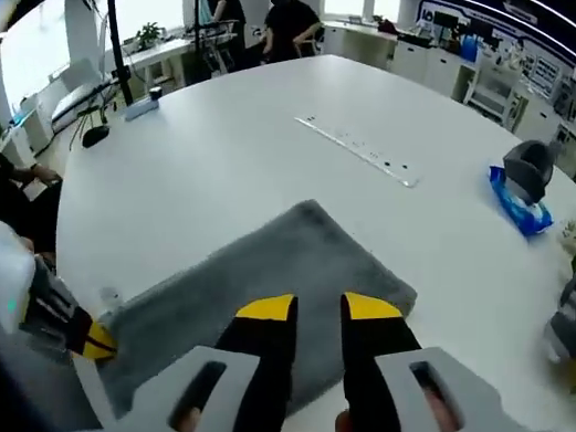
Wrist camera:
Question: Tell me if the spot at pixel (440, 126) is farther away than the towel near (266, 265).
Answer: yep

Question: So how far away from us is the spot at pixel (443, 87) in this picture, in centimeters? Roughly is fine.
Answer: 174 cm

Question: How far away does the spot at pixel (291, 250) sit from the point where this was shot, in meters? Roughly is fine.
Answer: 0.26 m

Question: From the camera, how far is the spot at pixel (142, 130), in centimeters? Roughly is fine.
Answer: 48 cm

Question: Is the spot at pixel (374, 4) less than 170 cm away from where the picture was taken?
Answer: nope

